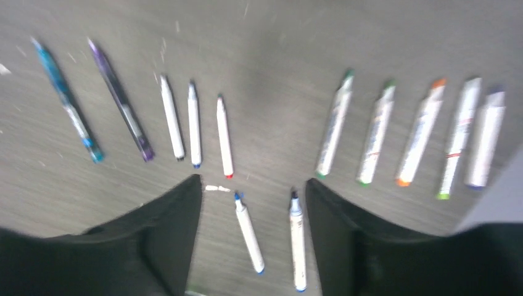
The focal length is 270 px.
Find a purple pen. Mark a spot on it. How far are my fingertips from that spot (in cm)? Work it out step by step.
Where the fingertips would meet: pixel (252, 183), depth ≈ 14.9 cm
Purple pen: pixel (108, 74), depth ≈ 24.7 cm
Ahead = object depth − fingertip depth = 24.7 − 14.9 = 9.8 cm
Right of the fingertips ≈ -13.7 cm
Down from the fingertips ≈ -9.0 cm
Total distance = √(ahead² + right² + down²) = √(9.8² + (-13.7)² + (-9.0)²) = 19.1 cm
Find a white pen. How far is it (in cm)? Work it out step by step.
Pixel: (465, 112)
Edge pixels: (442, 199), (475, 77)
Apparent size = √((475 − 442)² + (199 − 77)²) = 126 px
Physical size ≈ 13.4 cm
Depth = focal length × physical size / apparent size = 270 × 13.4 / 126 = 28.7 cm
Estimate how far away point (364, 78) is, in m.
0.258
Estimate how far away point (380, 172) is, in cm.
29.1
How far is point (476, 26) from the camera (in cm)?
24.4
